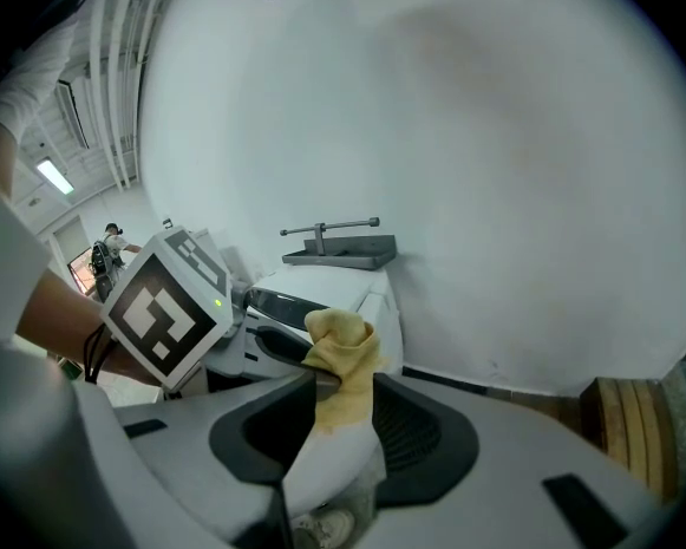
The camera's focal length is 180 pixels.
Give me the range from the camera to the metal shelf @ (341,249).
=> 47.7 centimeters
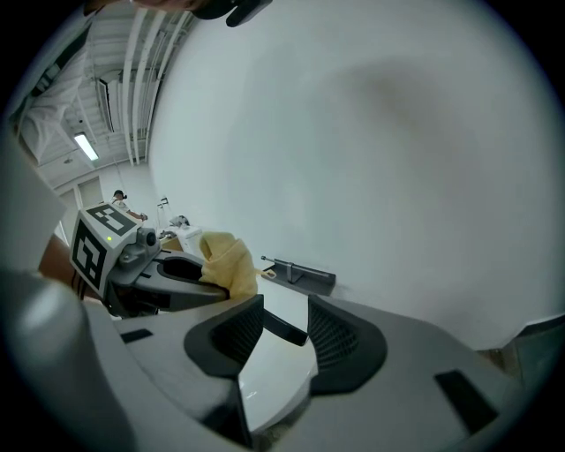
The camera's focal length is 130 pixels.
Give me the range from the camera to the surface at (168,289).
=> 10.1 centimeters
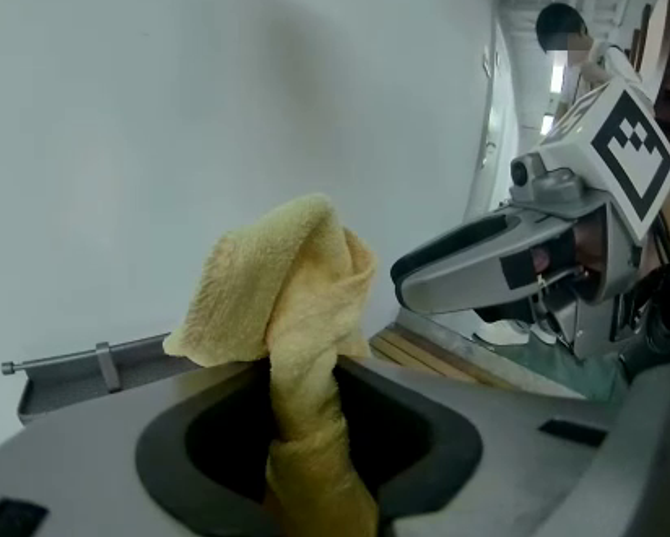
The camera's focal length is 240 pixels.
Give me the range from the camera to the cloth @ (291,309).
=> 8.5 centimeters
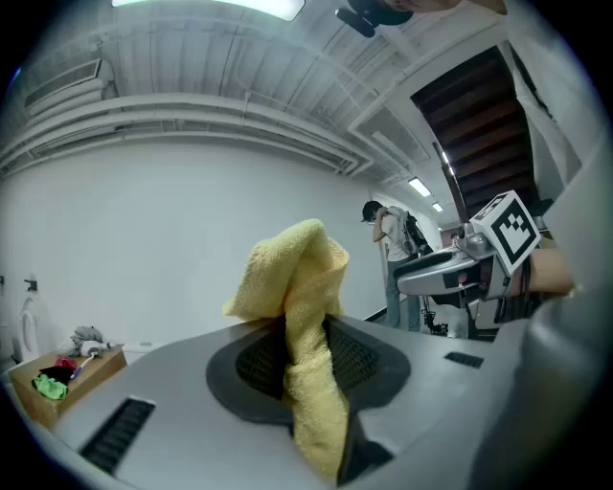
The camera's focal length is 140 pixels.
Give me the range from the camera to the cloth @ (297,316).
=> 9.4 centimeters
